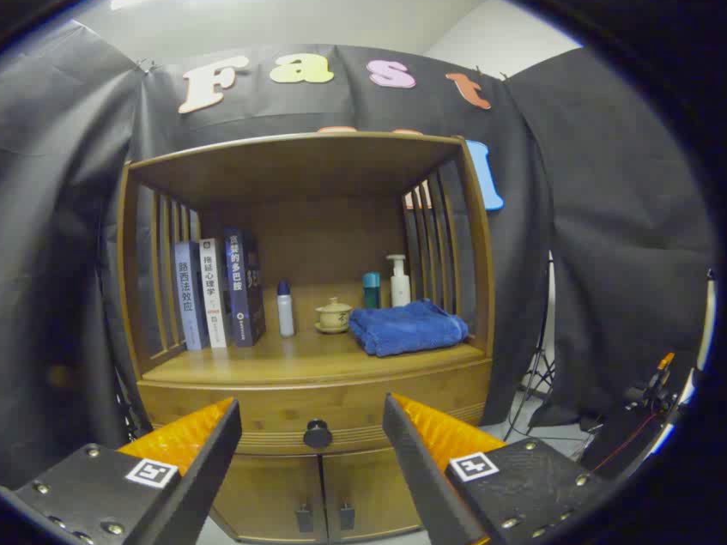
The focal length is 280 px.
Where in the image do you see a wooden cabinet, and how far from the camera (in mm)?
(306, 378), 338 mm

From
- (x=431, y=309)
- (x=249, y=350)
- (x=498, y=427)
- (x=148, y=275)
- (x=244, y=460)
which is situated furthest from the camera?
(x=498, y=427)

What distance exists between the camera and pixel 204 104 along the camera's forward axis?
2.196ft

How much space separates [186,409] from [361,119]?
0.955 m

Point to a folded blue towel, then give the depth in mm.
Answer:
[409,327], 431 mm

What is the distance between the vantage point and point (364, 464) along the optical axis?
33.4 cm

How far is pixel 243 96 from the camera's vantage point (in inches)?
27.54

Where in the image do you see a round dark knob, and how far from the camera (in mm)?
[318,434], 306 mm

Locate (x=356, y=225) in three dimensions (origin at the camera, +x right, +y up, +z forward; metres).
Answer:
(-0.015, 0.139, 0.711)

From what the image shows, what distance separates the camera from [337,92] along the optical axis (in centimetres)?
76.5

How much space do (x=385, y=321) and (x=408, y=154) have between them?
32.1cm

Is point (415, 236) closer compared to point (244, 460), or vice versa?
point (244, 460)

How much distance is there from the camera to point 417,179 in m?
0.569

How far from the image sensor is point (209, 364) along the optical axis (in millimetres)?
377

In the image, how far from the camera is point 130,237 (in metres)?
0.308

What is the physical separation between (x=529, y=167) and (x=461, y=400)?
977 mm

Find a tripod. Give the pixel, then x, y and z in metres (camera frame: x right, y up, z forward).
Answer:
(538, 370), at (0.836, -0.475, 1.036)

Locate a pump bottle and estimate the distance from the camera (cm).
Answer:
(399, 280), 63.7 cm

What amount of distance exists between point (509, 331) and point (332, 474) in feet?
2.654

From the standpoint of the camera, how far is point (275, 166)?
1.426 ft

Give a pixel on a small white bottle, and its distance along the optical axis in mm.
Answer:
(286, 308), 582 mm

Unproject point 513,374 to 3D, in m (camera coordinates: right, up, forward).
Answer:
(0.612, -0.431, 0.923)
